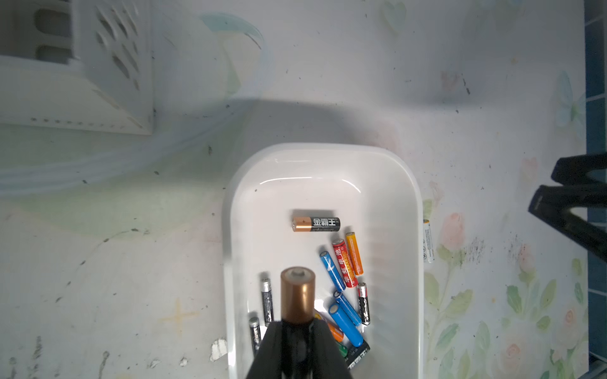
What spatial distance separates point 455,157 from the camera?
10.84 inches

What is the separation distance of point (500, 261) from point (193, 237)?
40.9 cm

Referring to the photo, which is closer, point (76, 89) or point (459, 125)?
point (76, 89)

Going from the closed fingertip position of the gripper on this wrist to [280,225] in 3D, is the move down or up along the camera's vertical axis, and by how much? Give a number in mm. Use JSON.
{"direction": "up", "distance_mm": 28}

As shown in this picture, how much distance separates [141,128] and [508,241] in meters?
0.466

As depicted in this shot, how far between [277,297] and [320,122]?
172 mm

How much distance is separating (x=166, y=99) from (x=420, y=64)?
279 mm

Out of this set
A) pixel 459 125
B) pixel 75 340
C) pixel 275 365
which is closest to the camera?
pixel 275 365

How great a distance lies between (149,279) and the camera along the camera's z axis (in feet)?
0.598

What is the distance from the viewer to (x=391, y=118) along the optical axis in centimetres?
24.5

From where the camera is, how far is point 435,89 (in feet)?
0.860

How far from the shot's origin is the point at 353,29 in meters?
0.227

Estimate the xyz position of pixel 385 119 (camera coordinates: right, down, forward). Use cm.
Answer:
(10.1, -8.8, 24.3)

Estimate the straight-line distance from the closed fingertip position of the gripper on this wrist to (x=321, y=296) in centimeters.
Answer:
13.9

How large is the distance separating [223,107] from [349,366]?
27.3cm

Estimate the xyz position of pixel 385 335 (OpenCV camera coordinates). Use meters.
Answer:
(0.091, 0.128, 0.218)

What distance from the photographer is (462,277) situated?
28.7 centimetres

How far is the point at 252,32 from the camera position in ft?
0.648

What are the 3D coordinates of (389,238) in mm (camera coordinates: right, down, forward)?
(94, 35, 217)

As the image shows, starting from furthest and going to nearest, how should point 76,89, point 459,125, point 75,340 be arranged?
point 459,125 > point 75,340 > point 76,89

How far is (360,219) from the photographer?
0.780ft

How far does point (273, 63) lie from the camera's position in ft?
0.671

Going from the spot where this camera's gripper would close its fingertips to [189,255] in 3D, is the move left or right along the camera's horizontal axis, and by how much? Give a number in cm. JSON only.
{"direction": "left", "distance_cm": 9.6}

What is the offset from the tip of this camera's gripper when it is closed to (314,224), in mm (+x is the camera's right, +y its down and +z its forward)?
(17, -29, 112)

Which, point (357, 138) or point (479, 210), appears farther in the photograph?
point (479, 210)

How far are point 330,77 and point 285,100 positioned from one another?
0.057 m

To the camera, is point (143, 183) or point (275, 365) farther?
point (143, 183)
